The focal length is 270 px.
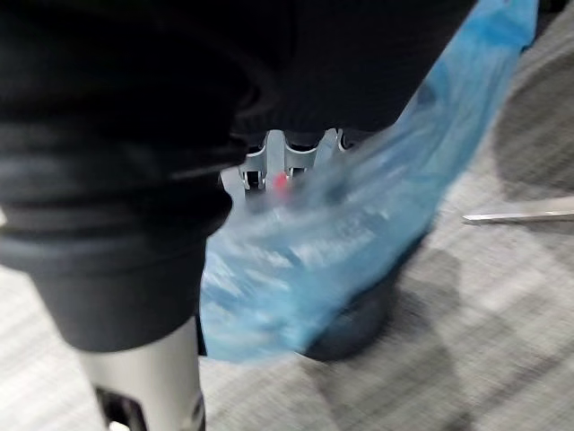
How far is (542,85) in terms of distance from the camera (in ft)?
1.47

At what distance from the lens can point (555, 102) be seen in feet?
1.39

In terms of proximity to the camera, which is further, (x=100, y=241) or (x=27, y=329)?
(x=27, y=329)

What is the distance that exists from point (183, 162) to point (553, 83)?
0.66 m

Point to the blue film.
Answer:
(359, 233)

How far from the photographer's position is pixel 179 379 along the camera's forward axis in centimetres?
6.8

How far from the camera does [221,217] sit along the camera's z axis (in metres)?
0.06

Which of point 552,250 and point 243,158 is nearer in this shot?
point 243,158

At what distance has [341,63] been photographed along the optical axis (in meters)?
0.06

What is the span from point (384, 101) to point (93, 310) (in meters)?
0.09

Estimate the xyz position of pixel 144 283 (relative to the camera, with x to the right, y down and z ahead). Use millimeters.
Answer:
(-27, 11, 54)

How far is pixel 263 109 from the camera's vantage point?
0.227 feet

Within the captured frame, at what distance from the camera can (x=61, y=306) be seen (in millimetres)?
53

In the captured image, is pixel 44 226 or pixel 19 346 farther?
pixel 19 346

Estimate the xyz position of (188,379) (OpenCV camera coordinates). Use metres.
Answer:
(-0.024, 0.041, 0.072)

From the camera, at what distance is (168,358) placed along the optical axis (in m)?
0.06

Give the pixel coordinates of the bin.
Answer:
(359,316)

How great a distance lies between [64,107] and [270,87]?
0.04 meters

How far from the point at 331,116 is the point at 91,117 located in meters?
0.06
